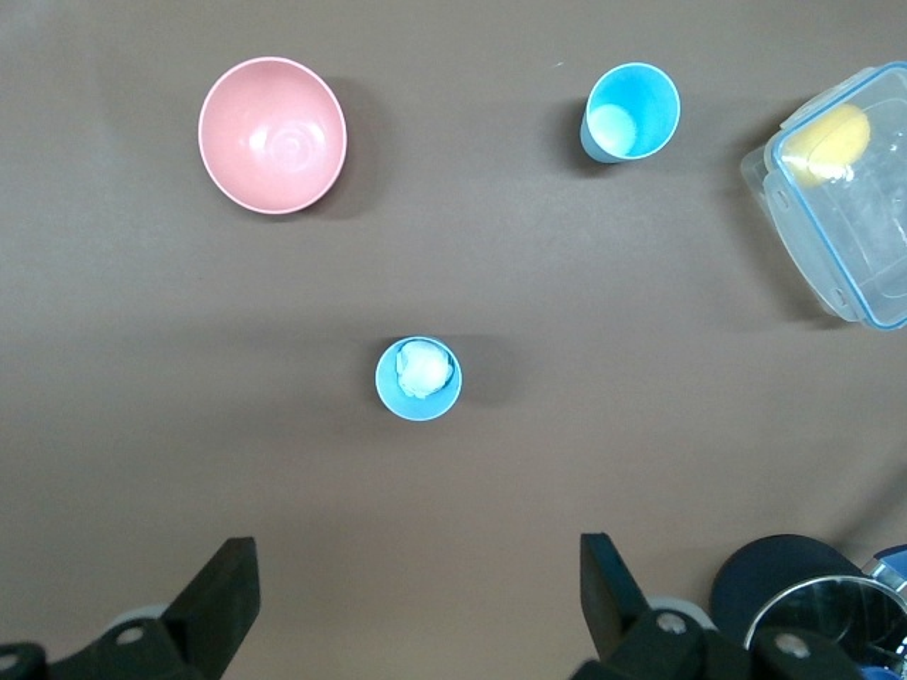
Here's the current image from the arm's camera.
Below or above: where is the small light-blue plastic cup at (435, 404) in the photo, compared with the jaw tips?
In the photo, the small light-blue plastic cup at (435, 404) is above the jaw tips.
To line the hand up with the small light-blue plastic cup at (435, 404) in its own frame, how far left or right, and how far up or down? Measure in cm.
Move the gripper 0.6 cm to the left and 4.2 cm down.
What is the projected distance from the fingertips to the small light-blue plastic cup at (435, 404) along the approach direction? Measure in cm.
36.1 cm in the pointing direction.
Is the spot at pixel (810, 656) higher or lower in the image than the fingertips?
The spot at pixel (810, 656) is lower in the image.
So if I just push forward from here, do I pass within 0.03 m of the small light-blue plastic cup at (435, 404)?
no
